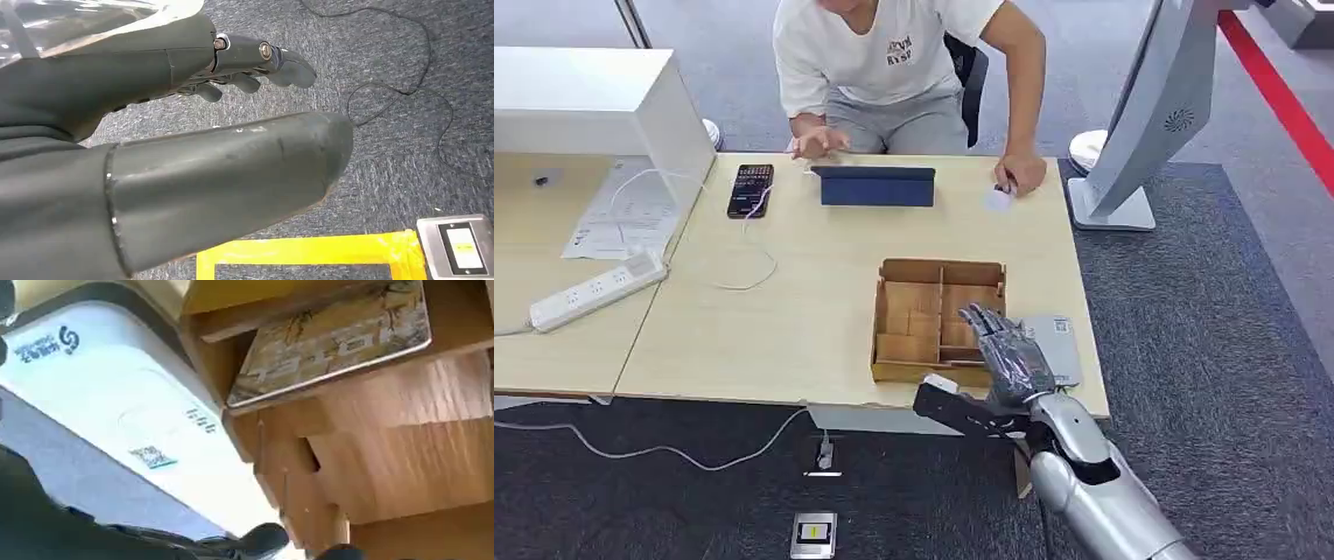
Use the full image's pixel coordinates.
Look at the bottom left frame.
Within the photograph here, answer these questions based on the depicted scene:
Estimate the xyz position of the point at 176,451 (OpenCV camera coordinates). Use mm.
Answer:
(-40, 19, 313)

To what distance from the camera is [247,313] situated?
0.553 ft

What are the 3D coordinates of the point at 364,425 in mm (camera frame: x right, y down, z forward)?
(52, 2, 217)

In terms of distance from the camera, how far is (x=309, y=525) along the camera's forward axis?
23.5 centimetres

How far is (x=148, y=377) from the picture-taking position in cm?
25.9

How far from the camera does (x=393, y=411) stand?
0.203m

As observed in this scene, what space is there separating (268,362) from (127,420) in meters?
0.165

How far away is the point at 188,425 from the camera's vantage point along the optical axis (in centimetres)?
29.0

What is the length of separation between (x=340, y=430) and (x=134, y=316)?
10.5cm

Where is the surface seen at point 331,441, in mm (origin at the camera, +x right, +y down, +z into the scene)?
(41, 10, 240)

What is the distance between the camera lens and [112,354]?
0.246 m

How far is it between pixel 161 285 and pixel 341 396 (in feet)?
0.340

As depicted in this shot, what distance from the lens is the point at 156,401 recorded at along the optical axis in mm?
273

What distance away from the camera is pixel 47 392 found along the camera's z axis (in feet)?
0.899

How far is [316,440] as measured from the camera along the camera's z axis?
0.242m

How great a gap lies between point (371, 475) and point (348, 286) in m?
0.121

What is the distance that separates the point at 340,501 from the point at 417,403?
0.085 meters
